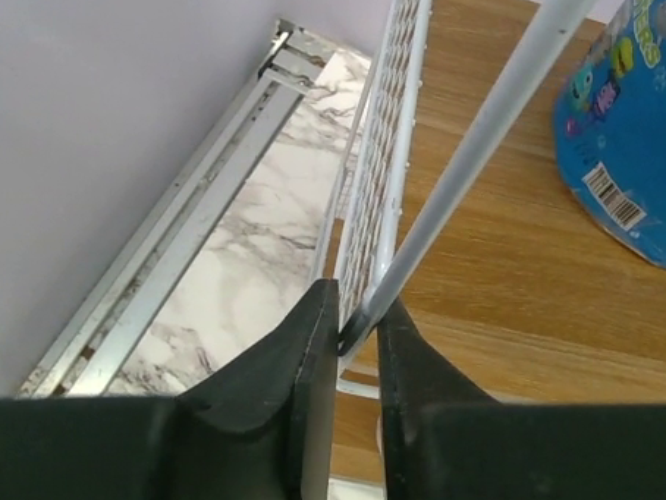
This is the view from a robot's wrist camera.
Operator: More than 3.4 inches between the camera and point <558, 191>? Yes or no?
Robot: Yes.
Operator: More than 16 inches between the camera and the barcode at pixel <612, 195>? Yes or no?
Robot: No.
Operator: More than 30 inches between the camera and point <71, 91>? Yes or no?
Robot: No.
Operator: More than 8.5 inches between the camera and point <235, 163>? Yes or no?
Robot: Yes.
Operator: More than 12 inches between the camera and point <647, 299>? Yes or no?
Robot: No.
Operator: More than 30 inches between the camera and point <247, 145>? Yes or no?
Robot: No.
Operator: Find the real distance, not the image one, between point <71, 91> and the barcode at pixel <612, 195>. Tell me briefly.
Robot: About 10.9 inches.
